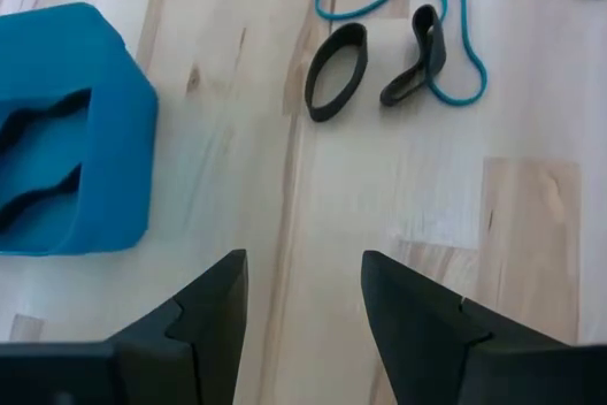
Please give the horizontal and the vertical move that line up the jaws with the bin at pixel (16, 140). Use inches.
7.4 inches left and 0.3 inches up, then it's aligned.
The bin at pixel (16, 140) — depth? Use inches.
10.1 inches.
